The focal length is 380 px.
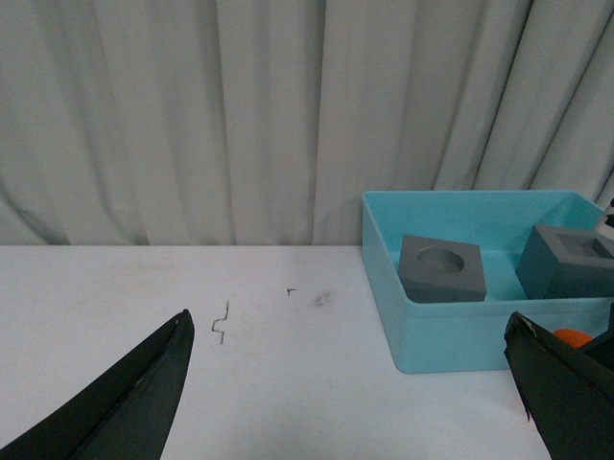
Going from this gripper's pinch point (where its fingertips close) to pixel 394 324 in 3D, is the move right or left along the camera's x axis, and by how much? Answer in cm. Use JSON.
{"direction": "right", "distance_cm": 8.0}

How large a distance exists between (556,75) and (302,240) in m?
0.391

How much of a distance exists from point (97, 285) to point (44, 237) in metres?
0.166

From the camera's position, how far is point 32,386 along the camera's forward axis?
381 millimetres

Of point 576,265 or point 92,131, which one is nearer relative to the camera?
point 576,265

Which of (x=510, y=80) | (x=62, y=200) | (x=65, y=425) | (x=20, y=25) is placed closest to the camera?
(x=65, y=425)

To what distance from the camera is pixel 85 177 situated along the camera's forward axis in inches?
20.09

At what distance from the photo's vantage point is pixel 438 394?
0.376m

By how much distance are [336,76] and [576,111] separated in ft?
1.040

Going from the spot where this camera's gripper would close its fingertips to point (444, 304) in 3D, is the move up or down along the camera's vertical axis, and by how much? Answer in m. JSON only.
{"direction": "down", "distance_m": 0.039}

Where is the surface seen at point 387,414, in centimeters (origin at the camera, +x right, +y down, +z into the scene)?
(7.5, 16.8, 35.8)

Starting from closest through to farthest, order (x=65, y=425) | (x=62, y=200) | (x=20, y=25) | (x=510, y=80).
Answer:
(x=65, y=425) → (x=20, y=25) → (x=510, y=80) → (x=62, y=200)

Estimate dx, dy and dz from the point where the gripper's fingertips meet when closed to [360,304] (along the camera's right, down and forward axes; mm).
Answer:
(59, 66, 386)

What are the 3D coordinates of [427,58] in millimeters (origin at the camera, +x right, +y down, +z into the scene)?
(143, -209, 450)

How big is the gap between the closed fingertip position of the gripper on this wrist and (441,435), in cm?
30.7

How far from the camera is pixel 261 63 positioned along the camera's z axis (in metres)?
0.432

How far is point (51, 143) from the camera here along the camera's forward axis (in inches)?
18.80

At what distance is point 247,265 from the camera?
55.3 cm

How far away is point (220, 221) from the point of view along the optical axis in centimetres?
57.0

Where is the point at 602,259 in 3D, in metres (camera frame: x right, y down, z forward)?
(0.335, 0.027, 0.430)

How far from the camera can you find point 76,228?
57.0 cm

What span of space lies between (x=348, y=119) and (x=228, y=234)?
250 millimetres

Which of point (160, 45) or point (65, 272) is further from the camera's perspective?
point (65, 272)

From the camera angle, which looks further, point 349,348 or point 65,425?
point 349,348

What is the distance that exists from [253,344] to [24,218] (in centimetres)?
42.1

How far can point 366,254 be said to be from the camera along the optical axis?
0.519 meters

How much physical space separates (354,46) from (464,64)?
0.141 metres
